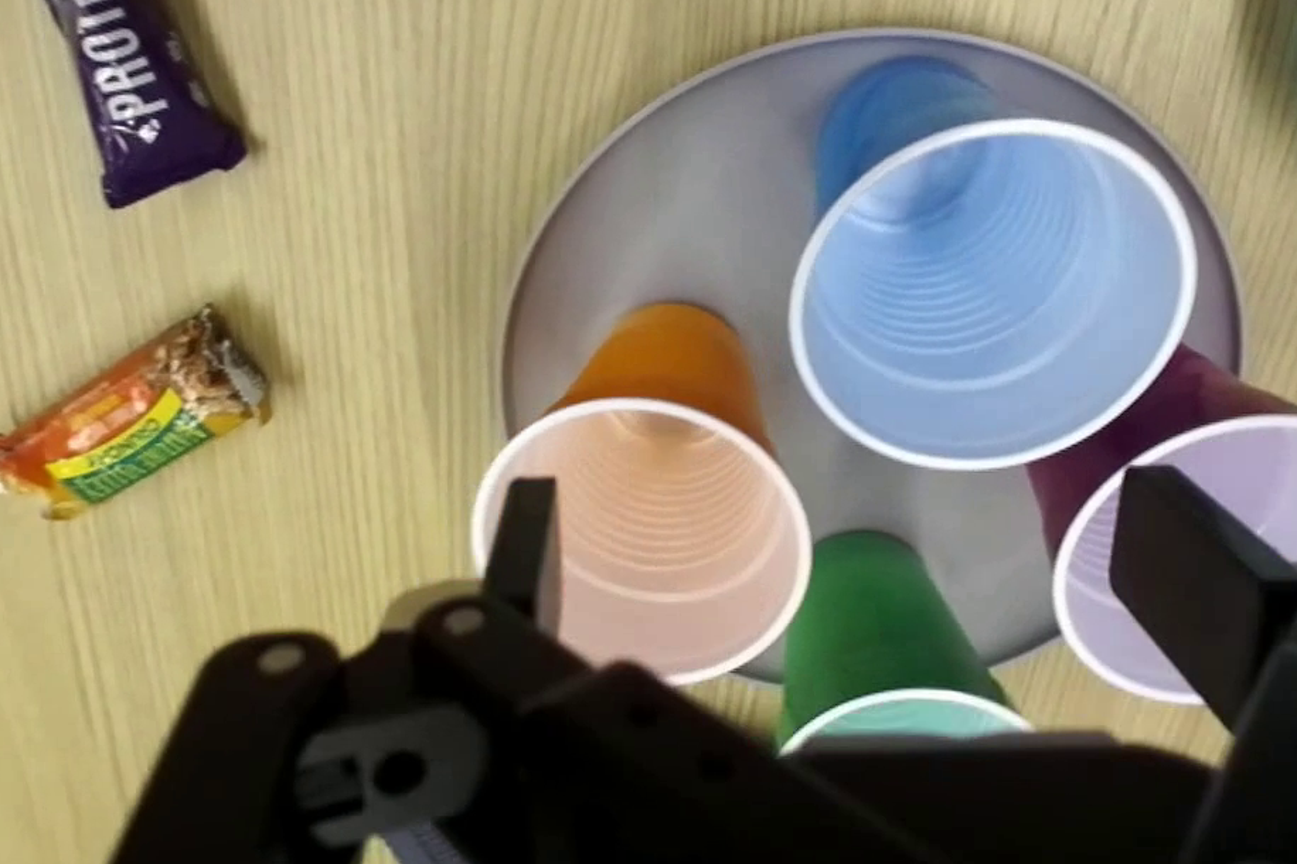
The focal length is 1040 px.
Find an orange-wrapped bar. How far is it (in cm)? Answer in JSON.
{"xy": [130, 415], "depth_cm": 39.0}
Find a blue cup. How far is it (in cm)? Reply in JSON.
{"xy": [989, 308], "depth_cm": 31.2}
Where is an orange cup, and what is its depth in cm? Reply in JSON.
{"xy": [650, 551], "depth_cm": 32.9}
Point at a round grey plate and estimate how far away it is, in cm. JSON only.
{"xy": [636, 225], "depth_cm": 36.4}
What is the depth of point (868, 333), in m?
0.297
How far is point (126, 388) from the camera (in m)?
0.387
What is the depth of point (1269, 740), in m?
0.087
